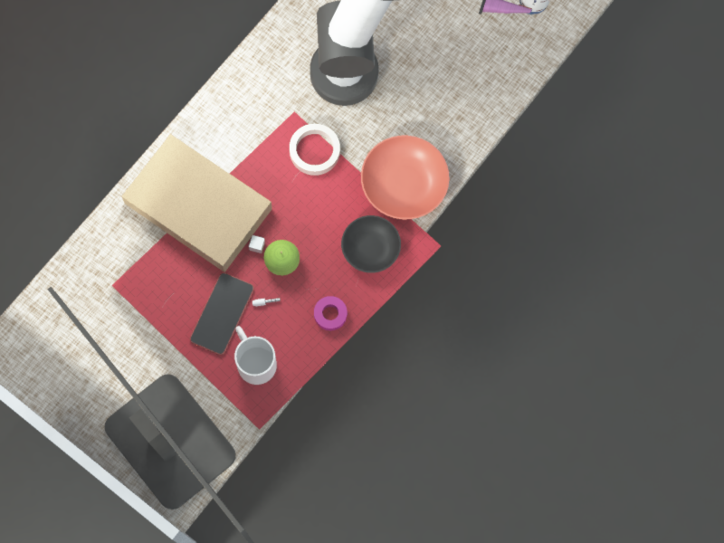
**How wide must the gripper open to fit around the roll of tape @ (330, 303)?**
approx. 6 cm

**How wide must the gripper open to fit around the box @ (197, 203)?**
approx. 17 cm

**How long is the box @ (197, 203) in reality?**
approx. 25 cm

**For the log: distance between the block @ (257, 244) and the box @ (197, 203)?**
approx. 14 cm

